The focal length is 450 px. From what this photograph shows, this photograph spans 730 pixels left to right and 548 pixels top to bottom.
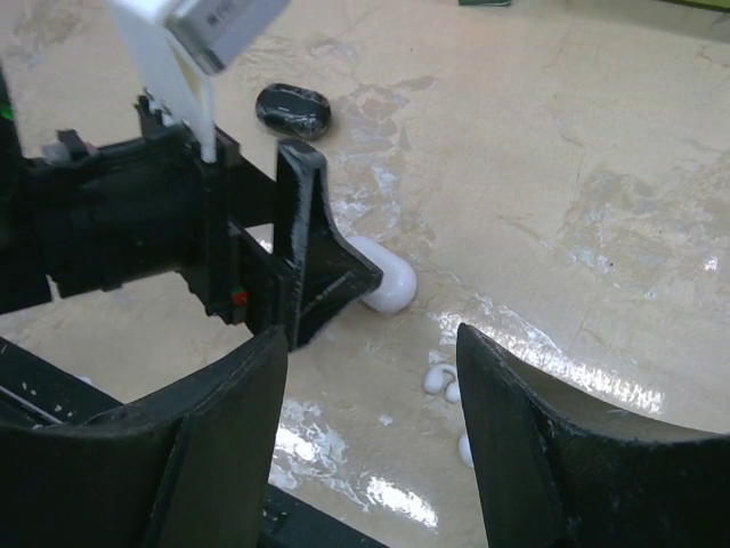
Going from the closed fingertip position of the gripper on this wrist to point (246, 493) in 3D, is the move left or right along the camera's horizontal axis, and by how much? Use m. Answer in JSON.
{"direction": "left", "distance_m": 0.028}

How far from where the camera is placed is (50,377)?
36.2 centimetres

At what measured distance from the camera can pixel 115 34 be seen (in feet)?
1.50

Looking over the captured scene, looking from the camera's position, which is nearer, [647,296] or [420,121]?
[647,296]

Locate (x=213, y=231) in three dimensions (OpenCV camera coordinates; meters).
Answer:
(-0.068, -0.021, 0.190)

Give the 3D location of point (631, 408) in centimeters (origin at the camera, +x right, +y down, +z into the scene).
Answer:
(16.2, 8.0, 27.9)

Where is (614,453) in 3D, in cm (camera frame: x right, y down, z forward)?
(2.8, 2.0, 5.1)

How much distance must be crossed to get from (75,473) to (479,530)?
11.13 inches

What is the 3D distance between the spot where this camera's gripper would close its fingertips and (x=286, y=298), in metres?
0.06

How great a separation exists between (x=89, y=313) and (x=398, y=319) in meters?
0.26

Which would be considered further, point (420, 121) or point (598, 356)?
point (420, 121)

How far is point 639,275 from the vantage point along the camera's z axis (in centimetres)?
30.0

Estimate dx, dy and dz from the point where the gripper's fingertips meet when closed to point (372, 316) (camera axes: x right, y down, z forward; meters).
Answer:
(0.000, 0.008, 0.177)

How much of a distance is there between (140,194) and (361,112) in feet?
0.78

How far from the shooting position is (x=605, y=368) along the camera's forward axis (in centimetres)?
28.8

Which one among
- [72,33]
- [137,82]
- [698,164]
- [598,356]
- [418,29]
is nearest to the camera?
[598,356]

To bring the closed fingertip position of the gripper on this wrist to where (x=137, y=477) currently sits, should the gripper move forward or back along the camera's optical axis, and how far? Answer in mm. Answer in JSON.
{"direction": "back", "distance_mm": 93}

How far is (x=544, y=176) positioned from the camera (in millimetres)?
331

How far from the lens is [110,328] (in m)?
0.36

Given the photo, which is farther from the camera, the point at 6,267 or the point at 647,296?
the point at 647,296

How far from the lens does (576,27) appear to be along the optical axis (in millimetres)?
360

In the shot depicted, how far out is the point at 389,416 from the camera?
30.5 cm

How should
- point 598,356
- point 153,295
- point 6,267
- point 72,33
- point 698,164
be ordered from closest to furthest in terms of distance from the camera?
point 6,267, point 598,356, point 698,164, point 153,295, point 72,33

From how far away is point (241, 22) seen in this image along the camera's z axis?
15.4cm

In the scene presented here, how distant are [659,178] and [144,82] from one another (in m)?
0.33

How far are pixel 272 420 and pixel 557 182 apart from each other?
0.926 ft

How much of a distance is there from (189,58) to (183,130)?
0.04 meters
